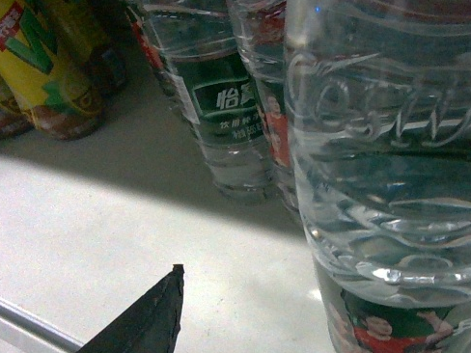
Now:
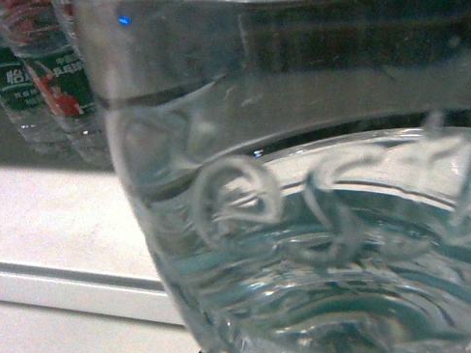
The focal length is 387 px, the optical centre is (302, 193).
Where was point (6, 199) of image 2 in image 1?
[187, 267]
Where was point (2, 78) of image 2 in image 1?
[211, 100]
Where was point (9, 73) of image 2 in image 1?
[222, 94]
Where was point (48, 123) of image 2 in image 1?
[252, 163]
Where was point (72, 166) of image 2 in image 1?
[272, 223]
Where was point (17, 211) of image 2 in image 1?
[205, 296]
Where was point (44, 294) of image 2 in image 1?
out of view
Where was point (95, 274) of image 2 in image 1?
out of view
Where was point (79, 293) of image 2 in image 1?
out of view
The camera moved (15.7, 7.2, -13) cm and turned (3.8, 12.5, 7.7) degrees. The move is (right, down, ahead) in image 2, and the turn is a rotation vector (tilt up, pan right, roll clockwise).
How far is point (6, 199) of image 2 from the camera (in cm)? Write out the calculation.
Match in image 1: (187, 267)
Lens distortion: small
Corrected for the turn = (187, 267) rotated by (-3.8, -12.5, -7.7) degrees = (99, 325)
Shift in y = 325 - 199 = 126 px
Pixels from centre = 325 - 193 = 132 px
Depth = (focal length * move down - pixels from centre * move ahead) / shift = (387 * 7.2 - 132 * (-13)) / 126 = (2786.4 - (-1716)) / 126 = 4502.4 / 126 = 35.7 cm
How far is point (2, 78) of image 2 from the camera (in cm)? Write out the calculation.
Match in image 1: (211, 100)
Lens distortion: small
Corrected for the turn = (211, 100) rotated by (-3.8, -12.5, -7.7) degrees = (106, 140)
Shift in x = 106 - 2 = 104 px
Pixels from centre = 106 - 302 = -196 px
Depth = (focal length * move right - pixels from centre * move ahead) / shift = (387 * 15.7 - (-196) * (-13)) / 104 = (6075.9 - 2548) / 104 = 3527.9 / 104 = 33.9 cm
